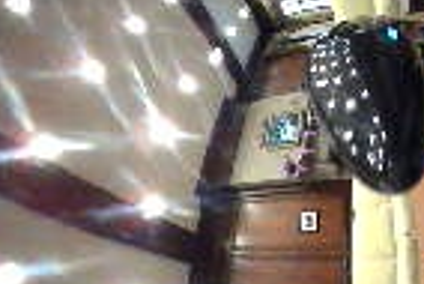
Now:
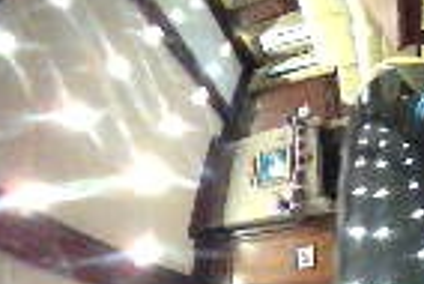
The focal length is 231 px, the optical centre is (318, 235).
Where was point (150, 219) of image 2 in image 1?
[159, 175]
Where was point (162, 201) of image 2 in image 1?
[172, 158]
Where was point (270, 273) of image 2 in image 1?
[272, 234]
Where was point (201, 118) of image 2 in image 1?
[215, 79]
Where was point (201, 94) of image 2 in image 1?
[216, 55]
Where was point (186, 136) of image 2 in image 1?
[199, 95]
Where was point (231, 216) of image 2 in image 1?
[239, 177]
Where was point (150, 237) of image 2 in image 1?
[158, 192]
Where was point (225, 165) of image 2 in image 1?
[236, 127]
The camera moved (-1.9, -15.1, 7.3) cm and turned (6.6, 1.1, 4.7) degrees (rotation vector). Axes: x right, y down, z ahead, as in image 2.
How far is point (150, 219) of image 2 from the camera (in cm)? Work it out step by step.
Match in image 1: (159, 175)
Lens distortion: too large to triangulate
Depth ≈ 363.2 cm
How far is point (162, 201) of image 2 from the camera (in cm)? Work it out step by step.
Match in image 1: (172, 158)
Lens distortion: too large to triangulate
Depth ≈ 391.9 cm
